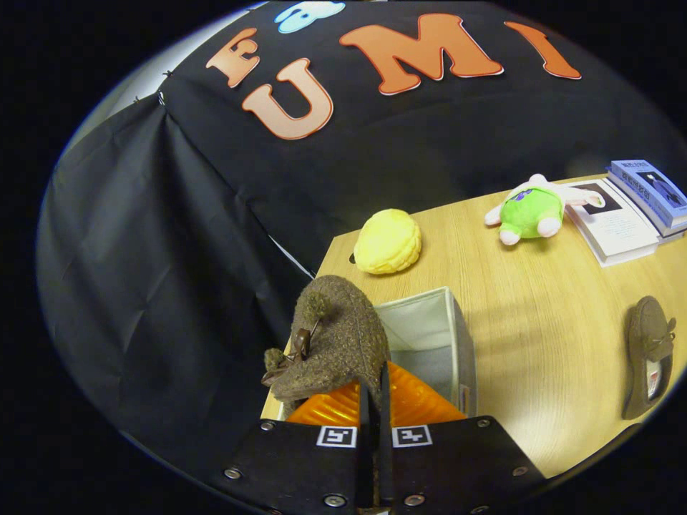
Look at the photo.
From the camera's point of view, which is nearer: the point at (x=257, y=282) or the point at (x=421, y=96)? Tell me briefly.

The point at (x=421, y=96).

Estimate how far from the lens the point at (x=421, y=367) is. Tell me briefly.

It's 0.31 m away.

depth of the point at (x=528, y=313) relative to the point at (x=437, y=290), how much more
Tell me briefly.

0.05 m more distance.

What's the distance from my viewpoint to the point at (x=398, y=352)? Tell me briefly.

Its depth is about 0.34 m.

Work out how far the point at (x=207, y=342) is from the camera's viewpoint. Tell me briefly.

0.69 m, roughly.

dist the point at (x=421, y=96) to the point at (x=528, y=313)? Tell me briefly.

0.63 m or so.

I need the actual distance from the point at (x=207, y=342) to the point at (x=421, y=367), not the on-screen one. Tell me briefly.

0.74 m

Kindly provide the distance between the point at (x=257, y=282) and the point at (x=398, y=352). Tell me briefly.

roughly 0.70 m

